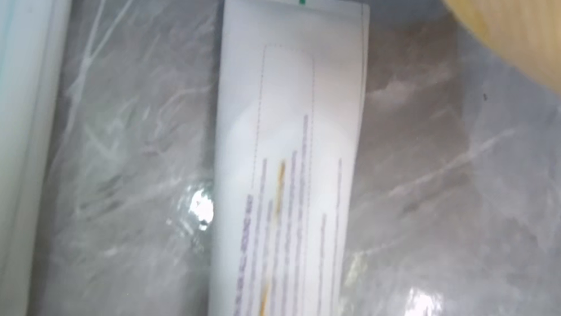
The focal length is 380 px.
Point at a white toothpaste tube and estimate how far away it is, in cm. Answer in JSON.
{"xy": [294, 39], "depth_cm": 11.9}
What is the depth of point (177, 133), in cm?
12.2
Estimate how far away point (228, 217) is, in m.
0.103
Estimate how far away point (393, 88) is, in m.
0.133
